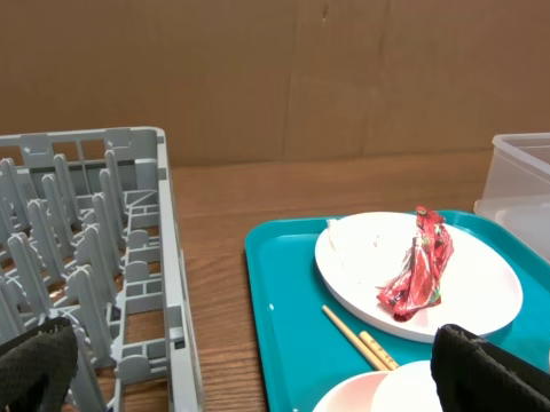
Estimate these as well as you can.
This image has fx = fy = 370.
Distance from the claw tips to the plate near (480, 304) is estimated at 31.7 cm.
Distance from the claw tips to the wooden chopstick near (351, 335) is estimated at 23.1 cm.
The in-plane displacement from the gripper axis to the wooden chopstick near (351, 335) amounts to 7.7 cm to the right and 15.4 cm down.
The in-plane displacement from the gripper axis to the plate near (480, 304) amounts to 20.2 cm to the right and 15.4 cm down.
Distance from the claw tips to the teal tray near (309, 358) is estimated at 21.4 cm.
